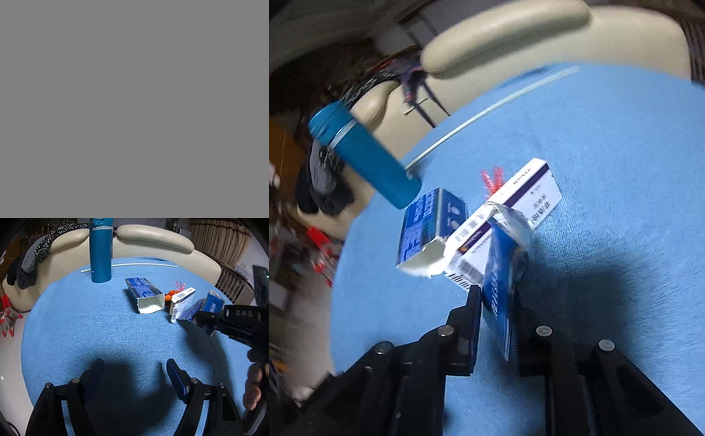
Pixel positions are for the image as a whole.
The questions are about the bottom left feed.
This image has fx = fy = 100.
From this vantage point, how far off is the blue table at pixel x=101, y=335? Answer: 0.158 m
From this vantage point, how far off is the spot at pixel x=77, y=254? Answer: 0.458 m
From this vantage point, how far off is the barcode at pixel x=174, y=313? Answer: 0.182 m
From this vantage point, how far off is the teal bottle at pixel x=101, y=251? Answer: 0.195 m
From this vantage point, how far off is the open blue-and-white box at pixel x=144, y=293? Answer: 0.173 m
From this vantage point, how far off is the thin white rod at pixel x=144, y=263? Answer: 0.424 m
